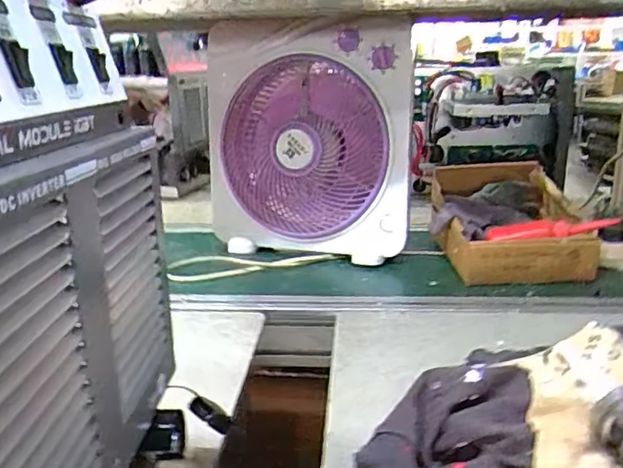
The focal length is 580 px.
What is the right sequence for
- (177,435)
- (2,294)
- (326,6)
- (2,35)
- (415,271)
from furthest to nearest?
(415,271) → (326,6) → (177,435) → (2,35) → (2,294)

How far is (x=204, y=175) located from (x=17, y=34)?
3.520ft

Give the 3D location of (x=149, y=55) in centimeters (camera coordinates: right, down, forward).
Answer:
(-33.7, -37.0, 121.3)

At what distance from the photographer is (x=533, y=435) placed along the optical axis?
1.294 feet

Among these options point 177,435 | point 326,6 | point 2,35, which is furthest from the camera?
point 326,6

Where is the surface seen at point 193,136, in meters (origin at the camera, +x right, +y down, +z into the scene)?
(-0.261, -0.215, 1.292)

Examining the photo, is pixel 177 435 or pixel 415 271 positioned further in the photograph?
pixel 415 271

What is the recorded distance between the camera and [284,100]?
0.874 metres

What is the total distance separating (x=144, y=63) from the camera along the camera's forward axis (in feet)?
4.093

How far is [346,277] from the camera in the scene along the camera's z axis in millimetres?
826

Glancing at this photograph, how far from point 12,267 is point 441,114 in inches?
43.66

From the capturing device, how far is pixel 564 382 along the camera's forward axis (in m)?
0.457

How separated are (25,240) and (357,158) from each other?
0.651 meters

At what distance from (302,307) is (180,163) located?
691mm

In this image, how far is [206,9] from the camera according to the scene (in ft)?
2.209

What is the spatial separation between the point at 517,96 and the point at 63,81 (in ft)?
3.273

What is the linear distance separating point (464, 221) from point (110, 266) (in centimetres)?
59.9

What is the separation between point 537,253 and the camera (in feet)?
2.465

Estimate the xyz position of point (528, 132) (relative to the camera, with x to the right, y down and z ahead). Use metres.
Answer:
(0.451, -0.211, 1.216)

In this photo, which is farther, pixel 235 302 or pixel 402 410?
pixel 235 302

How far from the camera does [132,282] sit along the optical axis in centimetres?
35.1

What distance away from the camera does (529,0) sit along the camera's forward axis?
0.657 meters
